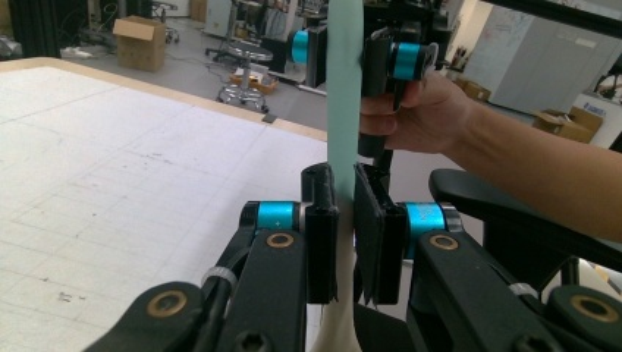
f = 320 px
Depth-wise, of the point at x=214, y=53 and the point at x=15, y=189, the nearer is the point at x=15, y=189.
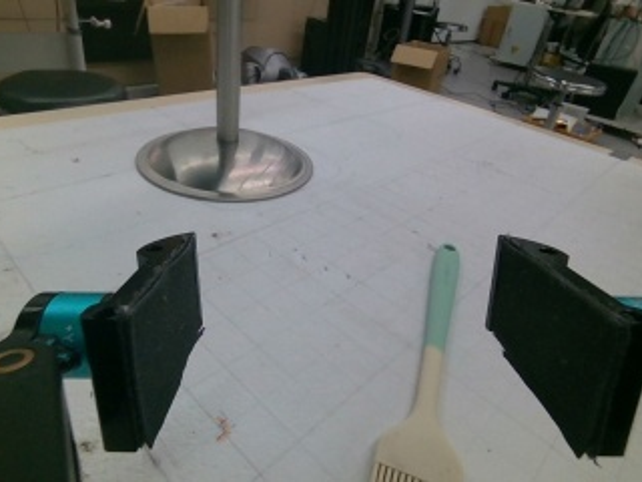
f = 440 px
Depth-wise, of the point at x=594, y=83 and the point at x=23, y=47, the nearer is the point at x=23, y=47.
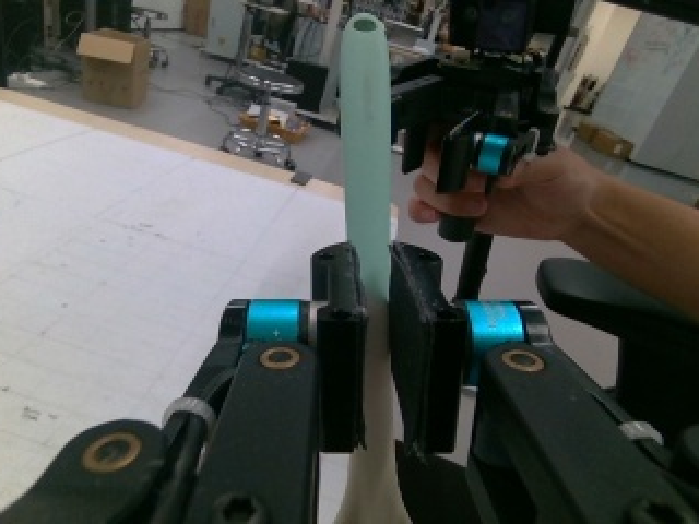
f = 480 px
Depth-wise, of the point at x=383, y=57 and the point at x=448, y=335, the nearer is the point at x=448, y=335.
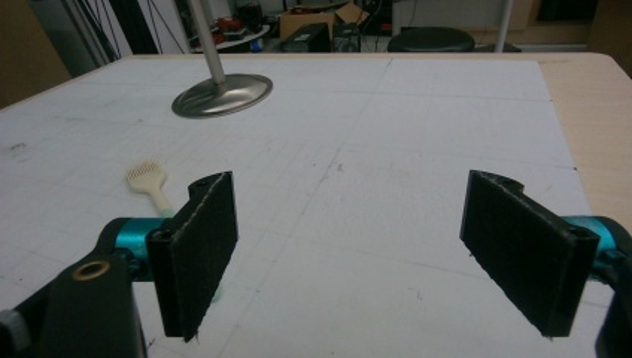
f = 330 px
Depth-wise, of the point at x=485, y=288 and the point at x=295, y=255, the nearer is the point at x=485, y=288.
